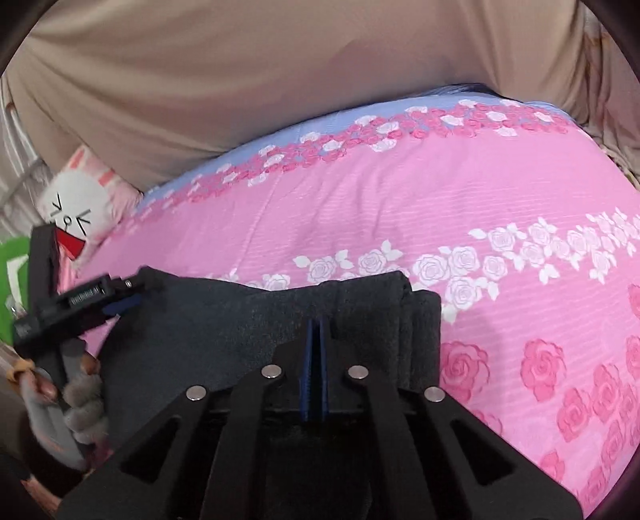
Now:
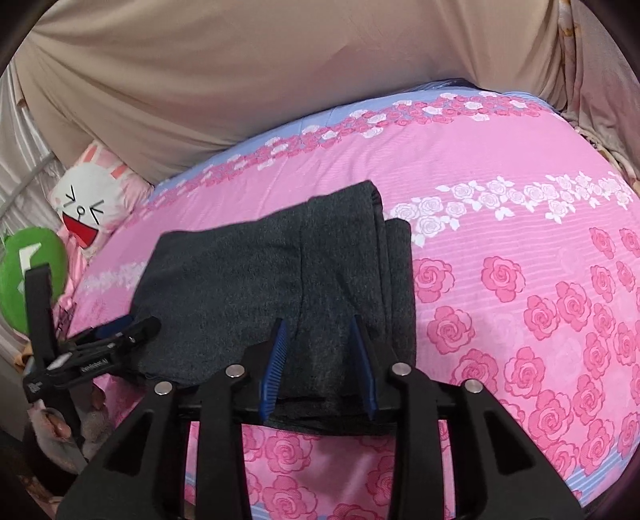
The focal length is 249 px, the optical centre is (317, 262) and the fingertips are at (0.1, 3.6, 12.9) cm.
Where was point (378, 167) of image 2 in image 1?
[394, 196]
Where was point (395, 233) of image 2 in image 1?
[420, 316]
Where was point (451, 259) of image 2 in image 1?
[487, 343]
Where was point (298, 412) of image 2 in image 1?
out of view
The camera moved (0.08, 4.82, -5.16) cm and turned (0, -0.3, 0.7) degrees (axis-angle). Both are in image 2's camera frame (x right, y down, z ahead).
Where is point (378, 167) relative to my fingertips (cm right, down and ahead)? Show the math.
In image 1: (394, 196)
Lens distortion: too large to triangulate
Estimated depth ≈ 26.8 cm
Right of the camera ≈ 7.1 cm
Down from the camera ≈ -11.1 cm
Offset = (right, down, depth) − fingertips = (7.1, -11.1, 26.8) − (0.1, 3.6, 12.9) = (7.0, -14.7, 13.9) cm
If I closed now, would that point be between the fingertips? no
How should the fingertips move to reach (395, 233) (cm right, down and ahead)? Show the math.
In image 1: (420, 316)
Lens distortion: small
Corrected for the turn = (420, 316) rotated by (0, 0.3, -0.7) degrees = (422, 315)
Shift in y = 315 − 233 = 82 px
Pixels from centre = 315 − 262 = 53 px
Depth = (focal length × move down − pixels from centre × move ahead) / shift = (249 × 4.82 − 53 × (-5.16)) / 82 = (1200.18 − (-273.48)) / 82 = 1473.66 / 82 = 18.0 cm
Right of the camera ≈ 5.8 cm
Down from the camera ≈ -2.2 cm
Offset = (right, down, depth) − fingertips = (5.8, -2.2, 18.0) − (0.1, 3.6, 12.9) = (5.7, -5.8, 5.1) cm
If I closed now, would that point be between the fingertips? no
